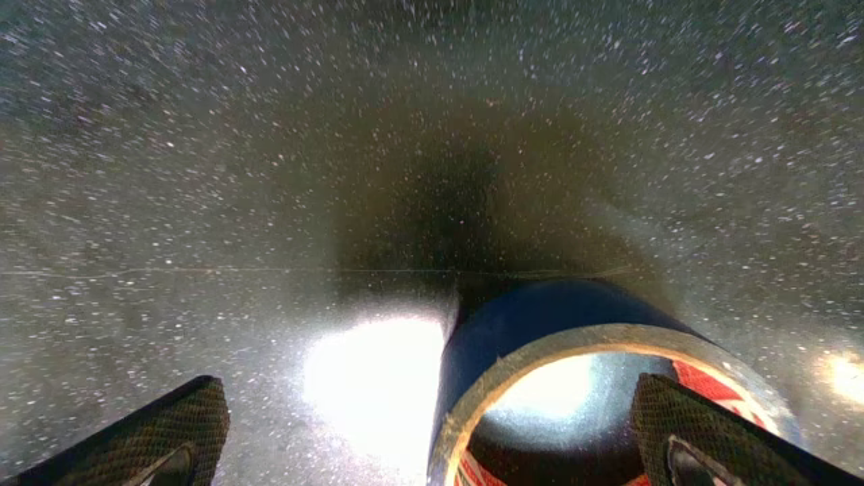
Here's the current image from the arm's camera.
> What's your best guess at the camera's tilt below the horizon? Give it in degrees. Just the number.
83
